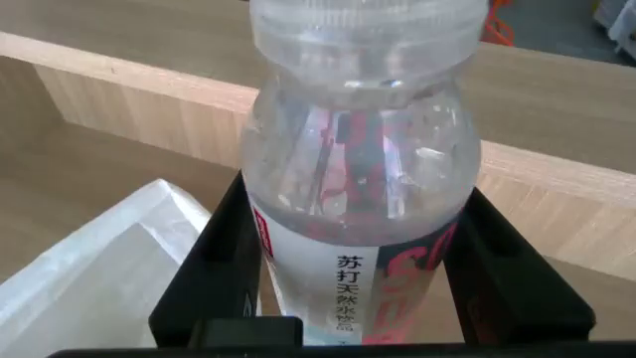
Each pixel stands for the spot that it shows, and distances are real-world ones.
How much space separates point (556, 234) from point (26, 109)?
843 mm

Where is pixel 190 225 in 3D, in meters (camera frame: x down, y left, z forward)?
(0.051, 0.138, 0.353)

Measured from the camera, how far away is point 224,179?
541mm

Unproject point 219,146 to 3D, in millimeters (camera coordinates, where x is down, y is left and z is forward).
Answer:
(-52, 161, 535)

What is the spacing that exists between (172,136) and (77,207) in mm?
177

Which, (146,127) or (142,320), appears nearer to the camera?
(142,320)

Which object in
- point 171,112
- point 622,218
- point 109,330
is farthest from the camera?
point 171,112

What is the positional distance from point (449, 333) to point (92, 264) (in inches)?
15.27

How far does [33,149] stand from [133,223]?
0.410 m

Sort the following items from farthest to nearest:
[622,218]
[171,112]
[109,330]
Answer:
[171,112] > [622,218] > [109,330]

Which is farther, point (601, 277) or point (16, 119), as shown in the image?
point (16, 119)

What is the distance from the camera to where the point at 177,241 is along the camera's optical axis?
346 mm

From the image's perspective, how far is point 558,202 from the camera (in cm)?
38.7

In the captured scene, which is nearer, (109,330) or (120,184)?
(109,330)

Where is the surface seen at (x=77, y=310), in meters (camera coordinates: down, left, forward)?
(0.120, 0.217, 0.290)

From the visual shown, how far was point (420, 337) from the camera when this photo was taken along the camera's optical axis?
0.376 meters

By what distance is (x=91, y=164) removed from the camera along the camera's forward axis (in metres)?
0.558

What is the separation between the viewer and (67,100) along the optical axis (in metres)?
0.575

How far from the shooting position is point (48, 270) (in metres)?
0.275

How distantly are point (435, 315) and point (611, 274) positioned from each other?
0.844 ft

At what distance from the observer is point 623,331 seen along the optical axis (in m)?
0.397

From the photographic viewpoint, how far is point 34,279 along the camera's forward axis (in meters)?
0.269

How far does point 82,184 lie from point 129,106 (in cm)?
14.7
